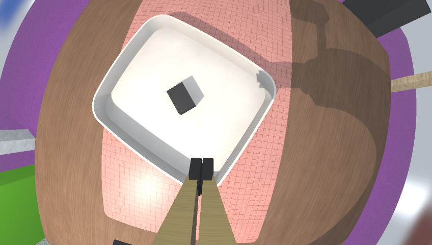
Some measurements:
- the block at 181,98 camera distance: 9.3 in
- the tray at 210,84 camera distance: 10.5 in
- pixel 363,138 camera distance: 11.8 in
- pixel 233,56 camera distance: 9.6 in
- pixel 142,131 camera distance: 10.1 in
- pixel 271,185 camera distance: 10.9 in
